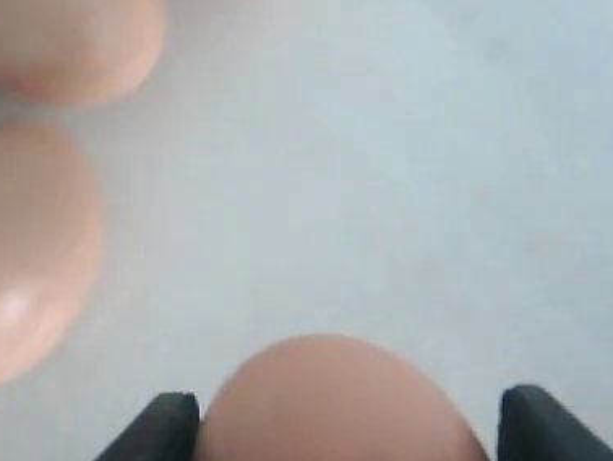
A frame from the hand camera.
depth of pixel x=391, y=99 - 209 mm
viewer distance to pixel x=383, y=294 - 211 mm
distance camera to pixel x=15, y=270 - 169 mm
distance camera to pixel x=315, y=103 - 209 mm
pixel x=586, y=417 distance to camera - 211 mm
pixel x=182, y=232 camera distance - 210 mm
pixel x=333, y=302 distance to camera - 211 mm
